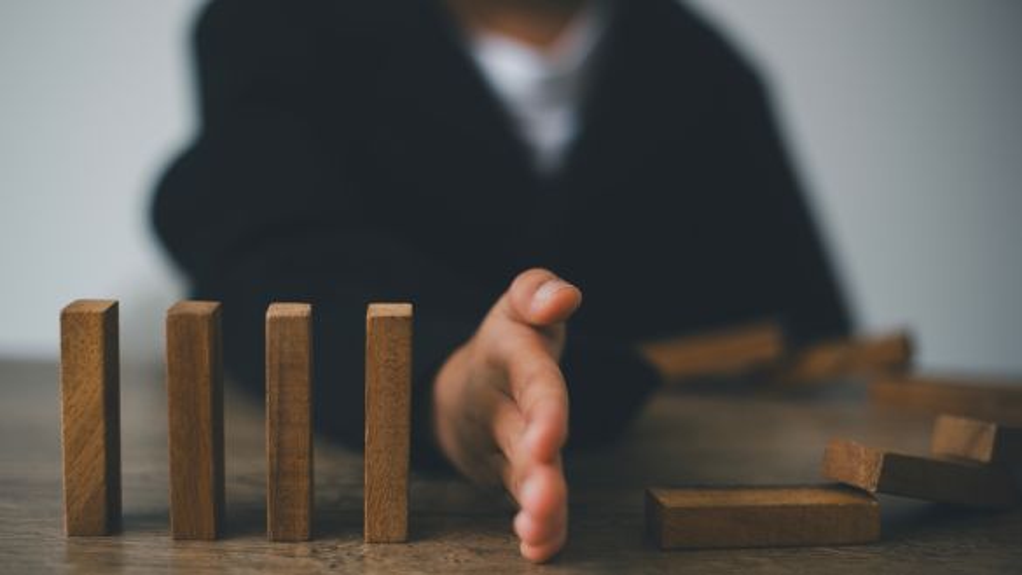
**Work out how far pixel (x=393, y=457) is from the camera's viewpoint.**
Its depth is about 45.1 centimetres.

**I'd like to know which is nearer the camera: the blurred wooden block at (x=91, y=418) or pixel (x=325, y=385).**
The blurred wooden block at (x=91, y=418), I think.

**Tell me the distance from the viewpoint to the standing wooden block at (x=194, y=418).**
Depth: 45.2 centimetres.

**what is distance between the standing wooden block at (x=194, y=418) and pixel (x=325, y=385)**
~9.7 centimetres

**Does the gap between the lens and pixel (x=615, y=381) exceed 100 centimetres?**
No

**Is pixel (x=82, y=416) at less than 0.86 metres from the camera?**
Yes

